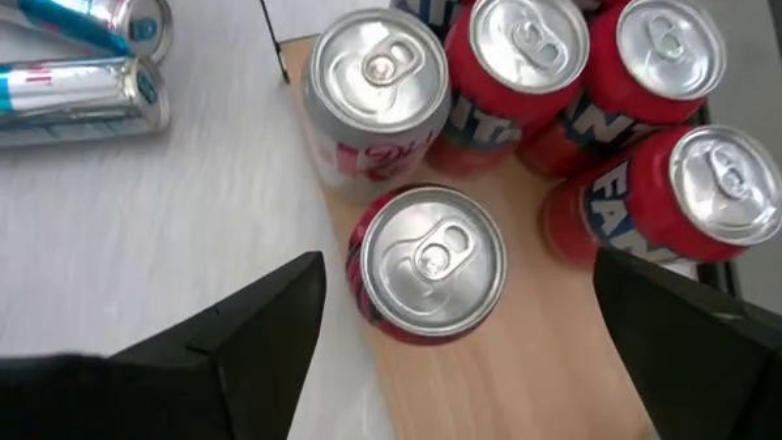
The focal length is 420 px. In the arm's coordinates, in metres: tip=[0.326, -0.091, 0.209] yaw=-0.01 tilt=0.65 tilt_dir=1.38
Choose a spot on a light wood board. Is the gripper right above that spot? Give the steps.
Light wood board: pixel (529, 381)
Going straight down, the gripper lands at: (427, 290)
Offset right in the picture ~ 0.088 m
Offset up in the picture ~ -0.047 m
Picture right, in the arm's axes = (cos(yaw), sin(yaw)) = (cos(-0.01), sin(-0.01)) = (1.000, -0.010)
Picture up, in the arm's axes = (-sin(yaw), cos(yaw)) = (0.010, 1.000)
Move = offset right * picture right + offset up * picture up = 0.088 * (1.000, -0.010) + (-0.047) * (0.010, 1.000) = (0.088, -0.048) m
Target = tip + move = (0.326, -0.091) + (0.088, -0.048) = (0.414, -0.139) m
Distance to move = sqrt(0.088**2 + (-0.048)**2) = 0.100 m
Lined up (within 0.02 m)? 0.100 >= 0.02, so no
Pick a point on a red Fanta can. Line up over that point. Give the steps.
Red Fanta can: pixel (657, 56)
Going straight down, the gripper lands at: (427, 290)
Offset right in the picture ~ 0.104 m
Offset up in the picture ~ 0.105 m
Picture right, in the arm's axes = (cos(yaw), sin(yaw)) = (cos(-0.01), sin(-0.01)) = (1.000, -0.010)
Picture up, in the arm's axes = (-sin(yaw), cos(yaw)) = (0.010, 1.000)
Move = offset right * picture right + offset up * picture up = 0.104 * (1.000, -0.010) + 0.105 * (0.010, 1.000) = (0.105, 0.104) m
Target = tip + move = (0.326, -0.091) + (0.105, 0.104) = (0.431, 0.013) m
Distance to move = sqrt(0.105**2 + 0.104**2) = 0.148 m
Already lined up (within 0.02 m)? 0.148 >= 0.02, so no
